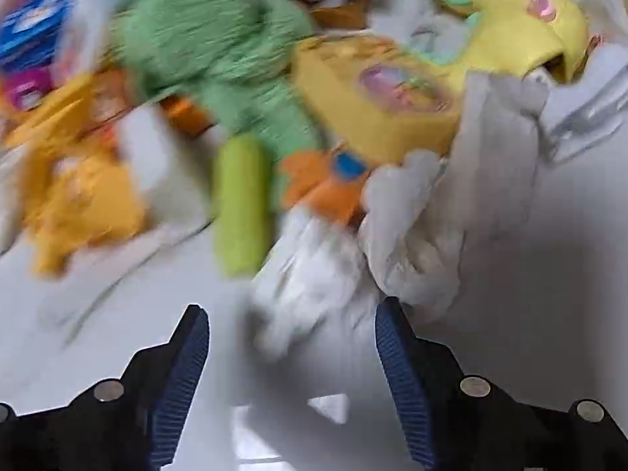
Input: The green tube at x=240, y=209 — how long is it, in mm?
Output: 55 mm
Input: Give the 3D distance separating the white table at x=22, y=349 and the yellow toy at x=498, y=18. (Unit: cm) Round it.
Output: 26 cm
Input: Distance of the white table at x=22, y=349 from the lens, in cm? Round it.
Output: 17 cm
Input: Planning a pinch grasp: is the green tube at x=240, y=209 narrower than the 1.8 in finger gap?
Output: yes
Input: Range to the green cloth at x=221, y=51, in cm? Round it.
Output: 14 cm
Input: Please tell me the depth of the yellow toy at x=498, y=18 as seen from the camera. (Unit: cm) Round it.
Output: 12 cm
